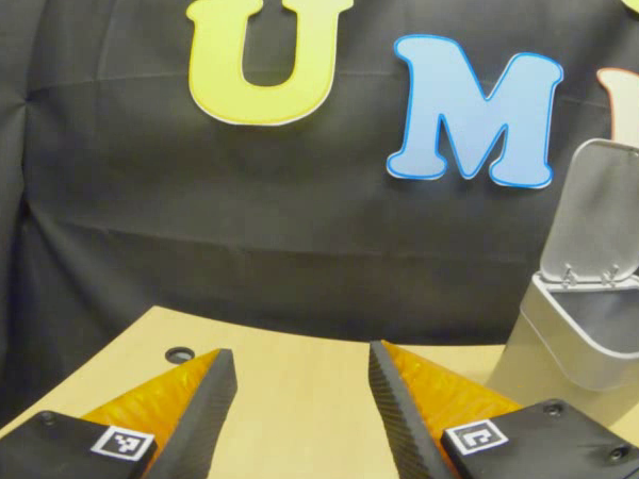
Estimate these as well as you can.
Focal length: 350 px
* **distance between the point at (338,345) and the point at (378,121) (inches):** 21.4
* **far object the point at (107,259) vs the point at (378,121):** point at (107,259)
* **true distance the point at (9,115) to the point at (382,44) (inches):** 39.7
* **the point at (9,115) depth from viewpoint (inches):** 23.1
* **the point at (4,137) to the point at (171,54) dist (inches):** 21.8
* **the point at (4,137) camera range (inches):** 23.2
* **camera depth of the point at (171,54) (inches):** 24.5
